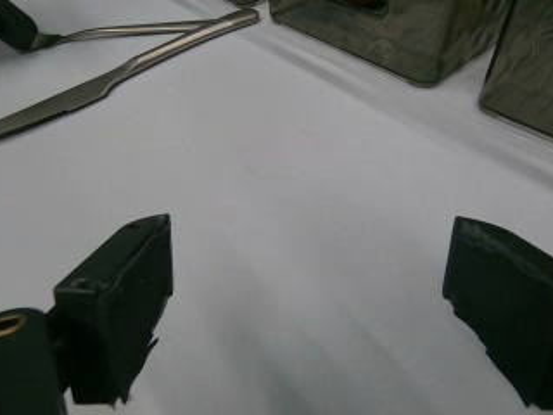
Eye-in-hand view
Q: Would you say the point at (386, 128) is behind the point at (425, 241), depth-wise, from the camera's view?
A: yes
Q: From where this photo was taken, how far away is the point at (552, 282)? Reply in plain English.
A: Judging by eye, the point at (552, 282) is 66 millimeters from the camera.
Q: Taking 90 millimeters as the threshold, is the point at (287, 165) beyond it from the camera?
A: yes
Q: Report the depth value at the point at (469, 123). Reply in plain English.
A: In this image, the depth of the point at (469, 123) is roughly 190 millimeters.
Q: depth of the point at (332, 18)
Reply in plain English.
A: Seen from the camera, the point at (332, 18) lies at a depth of 241 millimeters.
